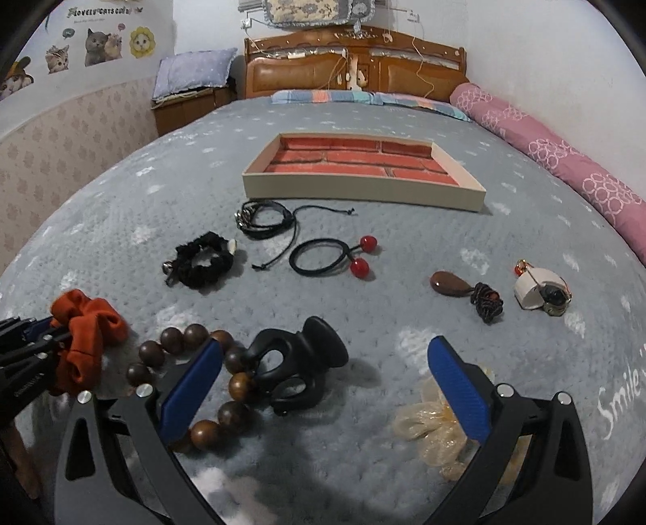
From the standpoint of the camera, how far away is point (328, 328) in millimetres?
122

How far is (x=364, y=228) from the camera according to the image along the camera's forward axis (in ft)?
0.856

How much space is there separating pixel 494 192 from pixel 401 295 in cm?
34.2

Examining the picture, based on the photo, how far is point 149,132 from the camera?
1397 mm

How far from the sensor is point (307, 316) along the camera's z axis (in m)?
0.179

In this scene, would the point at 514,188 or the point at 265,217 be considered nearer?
the point at 265,217

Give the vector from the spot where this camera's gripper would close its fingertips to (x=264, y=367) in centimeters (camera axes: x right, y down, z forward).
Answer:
(-3.9, 2.9, 1.7)

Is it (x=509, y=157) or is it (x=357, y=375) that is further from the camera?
(x=509, y=157)

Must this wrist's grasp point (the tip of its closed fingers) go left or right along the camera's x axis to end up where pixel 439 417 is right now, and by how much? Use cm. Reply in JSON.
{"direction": "right", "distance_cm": 5.9}

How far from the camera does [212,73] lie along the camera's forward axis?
49.75 inches

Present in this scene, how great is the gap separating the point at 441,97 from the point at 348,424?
2.055m

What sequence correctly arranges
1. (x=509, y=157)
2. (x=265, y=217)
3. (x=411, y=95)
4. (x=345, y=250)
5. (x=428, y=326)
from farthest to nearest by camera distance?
(x=411, y=95), (x=509, y=157), (x=265, y=217), (x=345, y=250), (x=428, y=326)

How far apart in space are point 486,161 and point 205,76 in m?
1.837

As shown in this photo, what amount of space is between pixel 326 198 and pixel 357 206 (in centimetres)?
4.2

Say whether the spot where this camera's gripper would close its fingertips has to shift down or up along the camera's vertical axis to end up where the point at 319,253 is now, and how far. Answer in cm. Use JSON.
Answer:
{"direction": "up", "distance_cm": 4.8}

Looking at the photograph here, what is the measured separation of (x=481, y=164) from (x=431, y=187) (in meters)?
0.362

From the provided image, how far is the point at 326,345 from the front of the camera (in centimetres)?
12.0

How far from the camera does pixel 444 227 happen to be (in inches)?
10.56

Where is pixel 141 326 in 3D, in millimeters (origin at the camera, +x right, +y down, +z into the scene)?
(-150, 50, 160)

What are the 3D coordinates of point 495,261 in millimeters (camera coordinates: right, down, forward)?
(188, -4, 227)

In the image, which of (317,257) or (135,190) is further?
(135,190)

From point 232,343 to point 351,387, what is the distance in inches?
3.19

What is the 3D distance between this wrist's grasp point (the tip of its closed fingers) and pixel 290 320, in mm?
53

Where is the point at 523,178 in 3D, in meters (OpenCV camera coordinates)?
(0.506, -0.220, 0.452)

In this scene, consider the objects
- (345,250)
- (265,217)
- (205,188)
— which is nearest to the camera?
(345,250)

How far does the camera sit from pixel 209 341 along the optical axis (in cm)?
10.1

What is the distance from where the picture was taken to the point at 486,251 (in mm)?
237
